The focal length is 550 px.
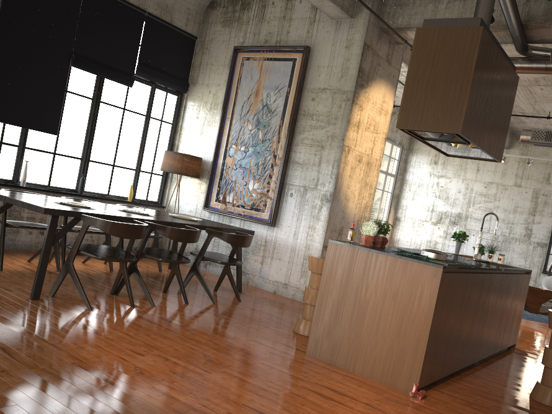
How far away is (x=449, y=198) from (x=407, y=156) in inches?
87.3

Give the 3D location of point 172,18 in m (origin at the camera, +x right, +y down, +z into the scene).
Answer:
(-1.94, -3.52, 10.36)

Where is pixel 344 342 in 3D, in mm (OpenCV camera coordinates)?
(701, 1386, 5593)

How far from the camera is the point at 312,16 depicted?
9461mm

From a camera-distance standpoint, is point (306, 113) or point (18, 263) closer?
point (18, 263)

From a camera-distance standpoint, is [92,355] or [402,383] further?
[402,383]

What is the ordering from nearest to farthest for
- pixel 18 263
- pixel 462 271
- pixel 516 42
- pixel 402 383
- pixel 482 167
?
1. pixel 402 383
2. pixel 462 271
3. pixel 18 263
4. pixel 516 42
5. pixel 482 167

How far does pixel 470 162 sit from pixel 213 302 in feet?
45.3

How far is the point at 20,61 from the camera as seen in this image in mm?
8222

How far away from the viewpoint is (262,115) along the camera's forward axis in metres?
9.78

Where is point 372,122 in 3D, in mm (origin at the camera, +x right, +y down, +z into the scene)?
(1664, -1459, 9527)

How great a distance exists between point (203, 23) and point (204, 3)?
1.25 ft

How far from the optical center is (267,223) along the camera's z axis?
9.39m

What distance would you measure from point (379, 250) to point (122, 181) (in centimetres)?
604

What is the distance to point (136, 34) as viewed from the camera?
386 inches

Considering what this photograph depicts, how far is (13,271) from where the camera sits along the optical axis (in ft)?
23.0

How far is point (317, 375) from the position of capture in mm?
5177

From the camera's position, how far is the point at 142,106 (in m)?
10.3

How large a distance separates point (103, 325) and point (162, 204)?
576 cm

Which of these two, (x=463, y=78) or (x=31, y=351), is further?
(x=463, y=78)

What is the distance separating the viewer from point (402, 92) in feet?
51.7

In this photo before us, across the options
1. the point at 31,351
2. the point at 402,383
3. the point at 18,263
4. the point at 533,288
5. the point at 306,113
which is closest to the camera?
the point at 31,351

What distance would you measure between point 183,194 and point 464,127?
260 inches
